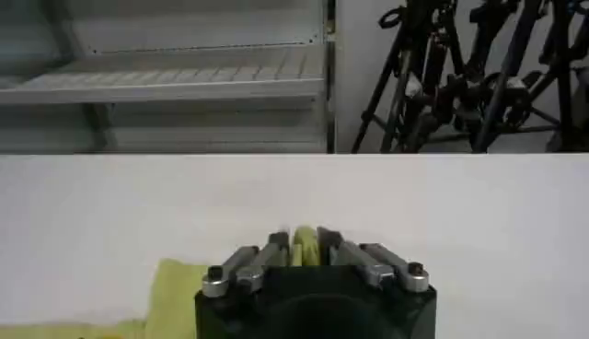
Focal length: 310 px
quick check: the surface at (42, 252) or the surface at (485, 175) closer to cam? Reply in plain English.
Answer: Looks like the surface at (42, 252).
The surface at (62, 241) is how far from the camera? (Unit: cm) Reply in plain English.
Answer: 23.4cm, roughly.
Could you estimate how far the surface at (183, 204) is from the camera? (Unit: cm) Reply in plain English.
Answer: About 26.3cm from the camera.
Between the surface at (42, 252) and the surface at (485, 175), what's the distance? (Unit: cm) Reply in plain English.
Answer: Close to 36.7cm.
